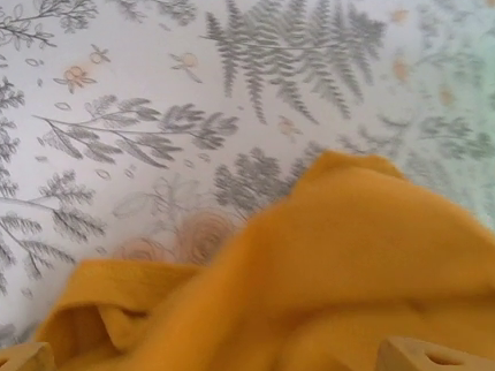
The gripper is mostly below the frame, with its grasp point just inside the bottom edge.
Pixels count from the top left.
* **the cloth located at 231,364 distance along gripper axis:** 63 millimetres
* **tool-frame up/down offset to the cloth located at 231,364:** 65 millimetres down
